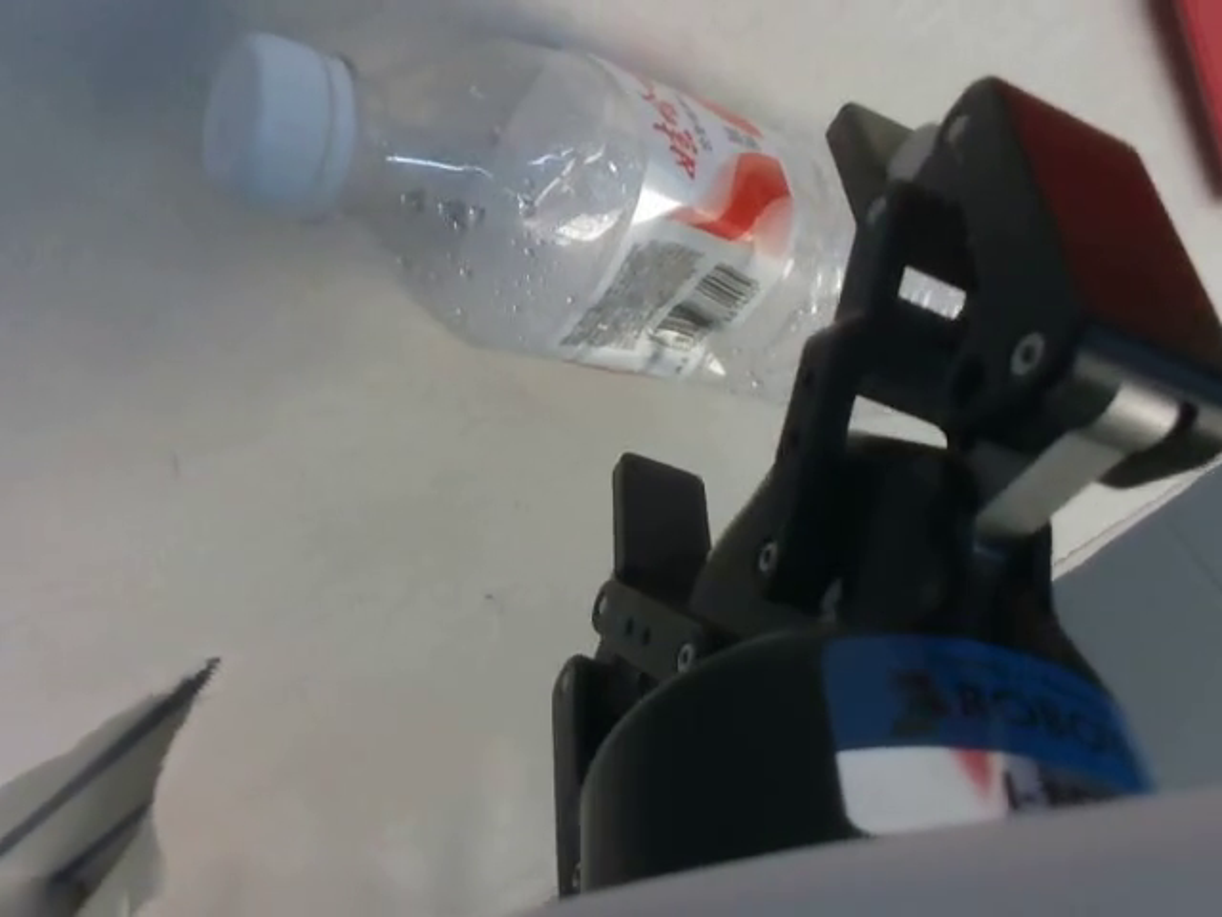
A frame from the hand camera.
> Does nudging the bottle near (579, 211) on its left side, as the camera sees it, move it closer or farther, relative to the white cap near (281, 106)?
farther
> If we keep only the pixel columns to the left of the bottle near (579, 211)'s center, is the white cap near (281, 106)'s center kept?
yes
